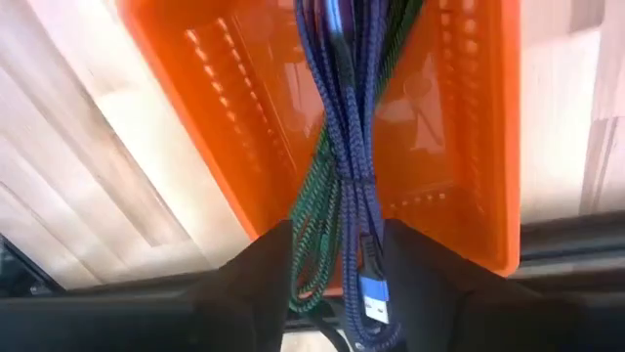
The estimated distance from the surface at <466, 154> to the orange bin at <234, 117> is 4.5 in.
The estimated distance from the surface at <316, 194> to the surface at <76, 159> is 8.0 in.
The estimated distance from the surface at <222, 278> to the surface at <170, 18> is 3.8 in.
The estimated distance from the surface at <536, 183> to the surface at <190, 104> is 8.1 in.
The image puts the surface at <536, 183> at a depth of 7.7 in.
